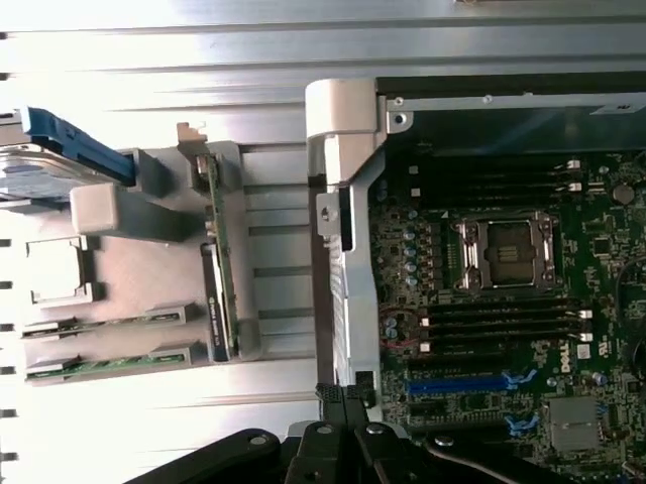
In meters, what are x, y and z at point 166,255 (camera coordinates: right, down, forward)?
(-0.145, 0.008, 0.368)

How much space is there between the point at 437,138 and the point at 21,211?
36.6cm

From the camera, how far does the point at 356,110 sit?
0.705ft

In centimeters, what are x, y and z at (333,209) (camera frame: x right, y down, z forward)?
(0.7, -2.2, 22.9)

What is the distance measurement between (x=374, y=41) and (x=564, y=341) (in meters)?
0.340

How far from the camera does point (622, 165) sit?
0.373m

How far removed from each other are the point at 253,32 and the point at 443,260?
0.288 metres

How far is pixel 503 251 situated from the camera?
0.364 meters

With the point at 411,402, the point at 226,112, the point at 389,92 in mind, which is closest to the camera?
the point at 389,92

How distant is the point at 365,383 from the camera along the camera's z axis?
0.212 metres

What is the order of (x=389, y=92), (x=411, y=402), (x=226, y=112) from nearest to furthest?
(x=389, y=92), (x=411, y=402), (x=226, y=112)

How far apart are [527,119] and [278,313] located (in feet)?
0.858

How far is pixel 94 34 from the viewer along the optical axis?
0.384m

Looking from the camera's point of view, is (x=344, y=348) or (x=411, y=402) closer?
(x=344, y=348)

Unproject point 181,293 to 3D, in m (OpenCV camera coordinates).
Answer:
(-0.130, 0.044, 0.366)

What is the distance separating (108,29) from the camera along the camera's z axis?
0.385m

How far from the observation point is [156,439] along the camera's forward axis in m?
0.370

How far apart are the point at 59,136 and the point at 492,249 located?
1.132 feet

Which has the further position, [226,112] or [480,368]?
[226,112]

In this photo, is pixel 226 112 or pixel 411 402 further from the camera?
pixel 226 112

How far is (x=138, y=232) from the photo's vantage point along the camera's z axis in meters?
0.273

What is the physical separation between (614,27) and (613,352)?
321 mm

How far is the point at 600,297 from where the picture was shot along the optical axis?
0.368 m
